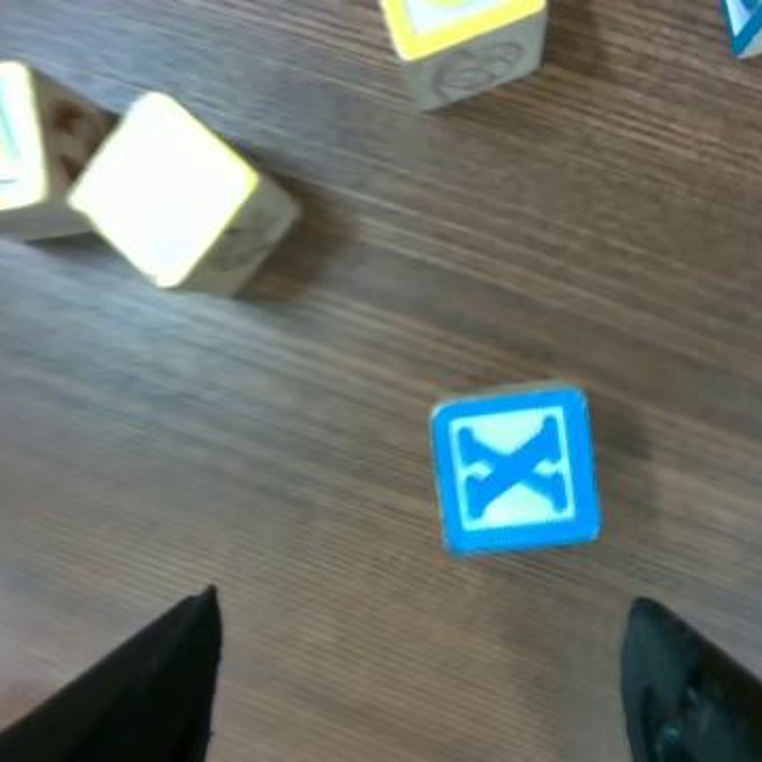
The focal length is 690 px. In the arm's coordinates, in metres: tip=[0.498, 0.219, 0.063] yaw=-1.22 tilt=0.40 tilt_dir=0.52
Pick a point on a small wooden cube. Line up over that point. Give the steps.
Small wooden cube: at (466, 41)
Going straight down, the gripper lands at: (436, 549)
Error right in the picture ≈ 0.005 m
Error up in the picture ≈ 0.097 m
Picture right, in the arm's axes = (cos(yaw), sin(yaw)) = (cos(-1.22), sin(-1.22)) = (0.344, -0.939)
Picture up, in the arm's axes = (-sin(yaw), cos(yaw)) = (0.939, 0.344)
Move = error right * picture right + error up * picture up = 0.005 * (0.344, -0.939) + 0.097 * (0.939, 0.344) = (0.093, 0.029) m
Target = tip + move = (0.498, 0.219) + (0.093, 0.029) = (0.591, 0.248) m
Length of the move = sqrt(0.093^2 + 0.029^2) = 0.097 m
Already lined up (within 0.02 m)? 0.097 >= 0.02, so no
